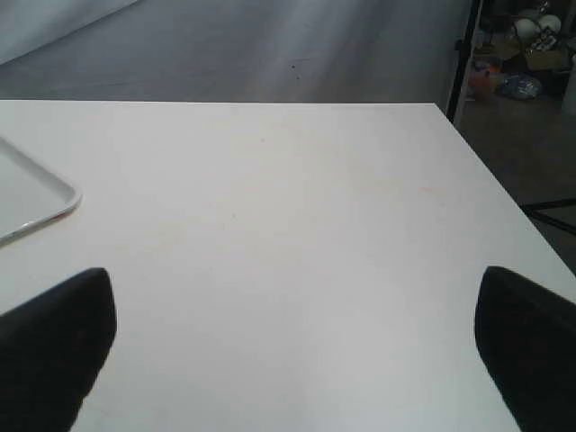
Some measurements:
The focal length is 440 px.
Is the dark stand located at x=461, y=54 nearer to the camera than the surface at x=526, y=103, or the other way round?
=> dark stand located at x=461, y=54
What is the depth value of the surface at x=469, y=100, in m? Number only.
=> 2.66
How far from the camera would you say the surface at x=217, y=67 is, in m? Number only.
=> 1.18
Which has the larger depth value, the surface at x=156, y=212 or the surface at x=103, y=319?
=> surface at x=156, y=212
